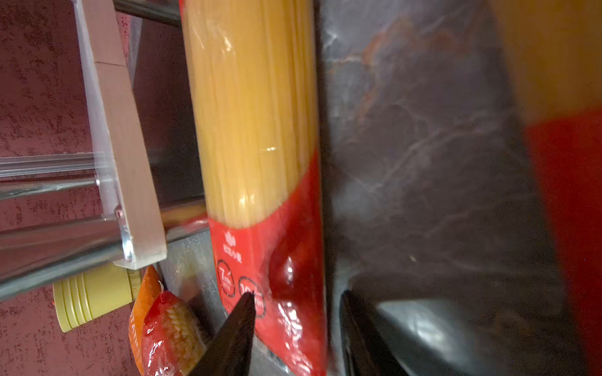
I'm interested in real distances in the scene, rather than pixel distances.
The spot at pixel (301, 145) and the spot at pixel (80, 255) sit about 11 centimeters from each other.
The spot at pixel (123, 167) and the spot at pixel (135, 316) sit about 42 centimeters from each other.
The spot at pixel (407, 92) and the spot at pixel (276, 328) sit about 10 centimeters from each other.
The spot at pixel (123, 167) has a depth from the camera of 11 centimeters.
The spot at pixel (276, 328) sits 10 centimeters from the camera.
